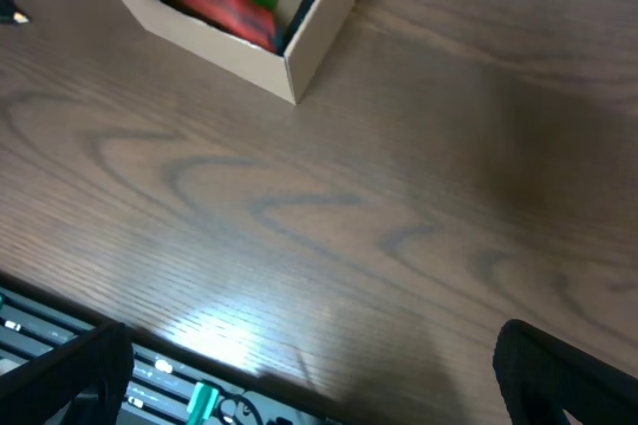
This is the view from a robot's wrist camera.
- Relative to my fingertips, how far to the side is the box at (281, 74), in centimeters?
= left 2.8
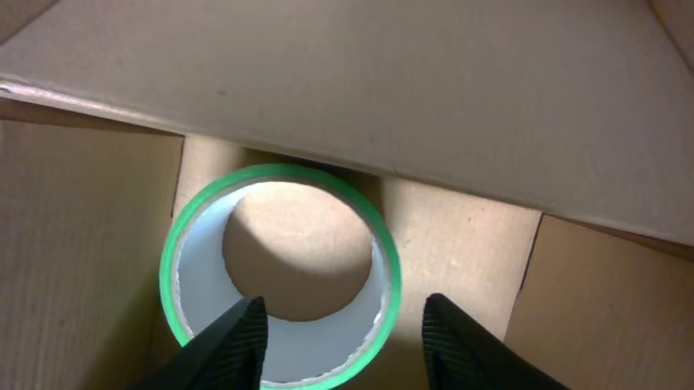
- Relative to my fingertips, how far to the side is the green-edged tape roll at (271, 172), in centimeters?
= left 2.6
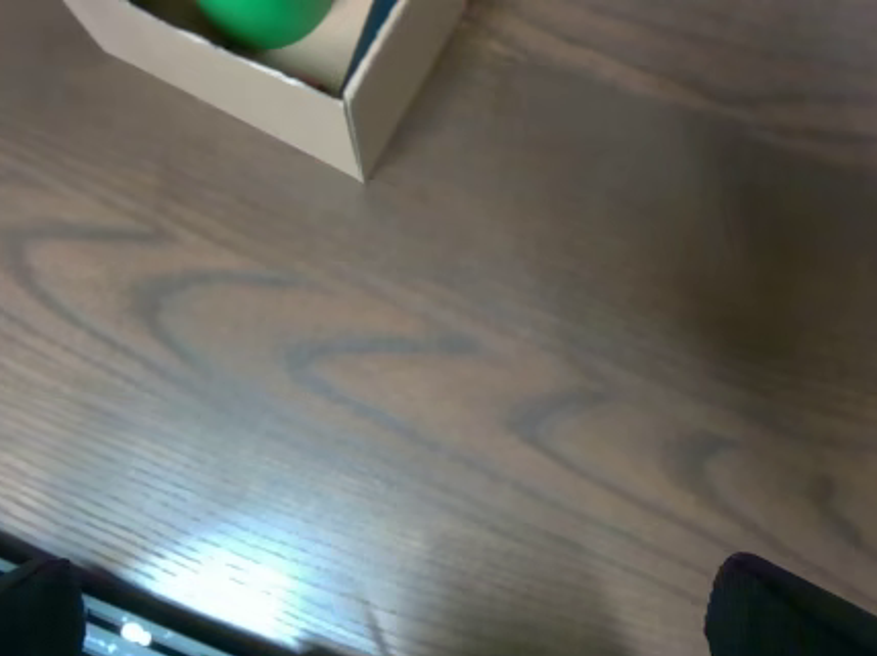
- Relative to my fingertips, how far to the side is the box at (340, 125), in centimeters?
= left 2.8
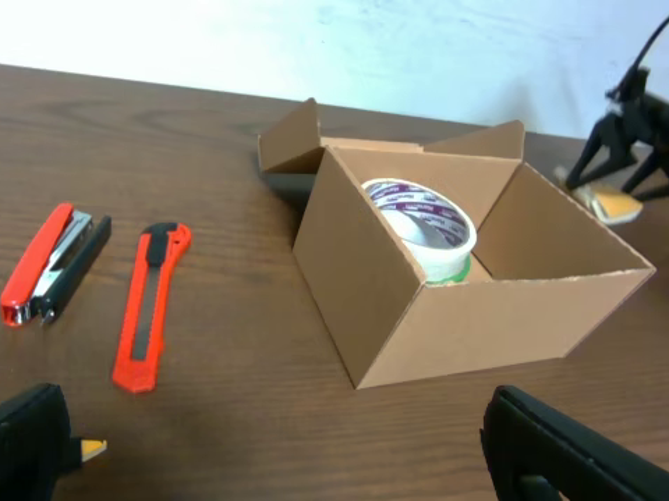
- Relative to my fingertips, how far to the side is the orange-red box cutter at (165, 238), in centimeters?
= left 8.1
